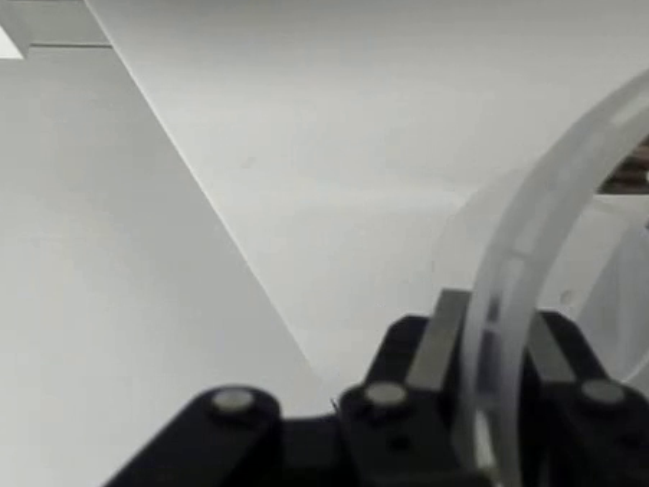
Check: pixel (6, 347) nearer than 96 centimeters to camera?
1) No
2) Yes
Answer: 1
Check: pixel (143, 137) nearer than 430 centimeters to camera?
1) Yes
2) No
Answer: 1
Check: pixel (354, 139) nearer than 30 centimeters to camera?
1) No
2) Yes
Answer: 1
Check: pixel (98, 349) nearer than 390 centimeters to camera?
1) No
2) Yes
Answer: 2
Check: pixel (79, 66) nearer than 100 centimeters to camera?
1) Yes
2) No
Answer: 2
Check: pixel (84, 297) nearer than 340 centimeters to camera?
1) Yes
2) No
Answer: 1
